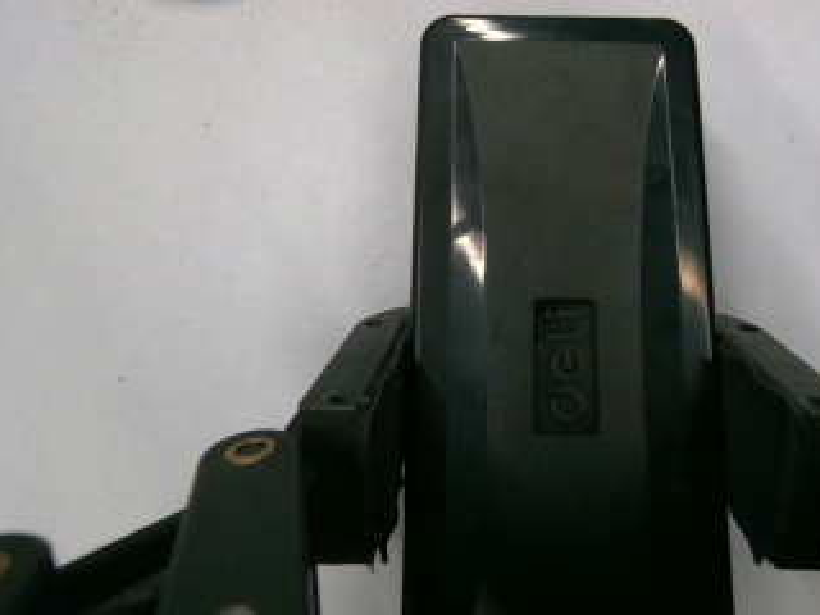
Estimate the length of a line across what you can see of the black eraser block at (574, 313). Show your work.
Actual span ~ 4.3 cm
Edges: (413, 313), (711, 313)
Apparent span = 711 - 413 = 298 px
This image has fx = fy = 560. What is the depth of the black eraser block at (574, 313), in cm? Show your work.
Distance = focal length * actual span / apparent span = 560 * 4.3 / 298 = 8.1 cm
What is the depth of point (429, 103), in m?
0.087
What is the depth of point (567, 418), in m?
0.077
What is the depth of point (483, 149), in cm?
8.5
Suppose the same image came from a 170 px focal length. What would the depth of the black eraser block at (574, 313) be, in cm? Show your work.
Distance = focal length * actual span / apparent span = 170 * 4.3 / 298 = 2.5 cm
